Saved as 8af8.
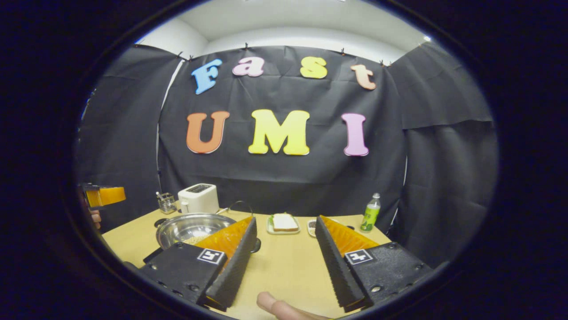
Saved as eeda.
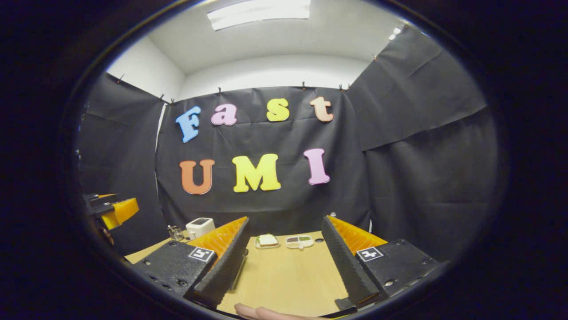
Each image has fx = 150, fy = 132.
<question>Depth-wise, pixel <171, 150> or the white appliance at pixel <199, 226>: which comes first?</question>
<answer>white appliance at pixel <199, 226></answer>
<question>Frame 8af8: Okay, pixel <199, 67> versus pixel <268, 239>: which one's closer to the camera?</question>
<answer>pixel <268, 239></answer>
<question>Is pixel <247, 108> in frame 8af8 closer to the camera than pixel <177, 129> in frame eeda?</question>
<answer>Yes.</answer>
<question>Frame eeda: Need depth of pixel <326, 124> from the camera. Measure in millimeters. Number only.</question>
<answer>1160</answer>
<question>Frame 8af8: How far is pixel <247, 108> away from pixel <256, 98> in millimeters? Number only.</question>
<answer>96</answer>
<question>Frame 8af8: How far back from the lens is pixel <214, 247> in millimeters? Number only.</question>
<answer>78</answer>
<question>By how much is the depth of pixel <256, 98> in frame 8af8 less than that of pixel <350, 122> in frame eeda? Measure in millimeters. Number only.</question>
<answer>293</answer>
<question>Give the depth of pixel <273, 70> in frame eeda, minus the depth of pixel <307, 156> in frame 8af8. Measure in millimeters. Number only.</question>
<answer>734</answer>
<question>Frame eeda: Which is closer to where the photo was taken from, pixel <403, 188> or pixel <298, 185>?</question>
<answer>pixel <403, 188></answer>
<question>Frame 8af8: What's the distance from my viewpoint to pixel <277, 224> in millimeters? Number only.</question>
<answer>578</answer>
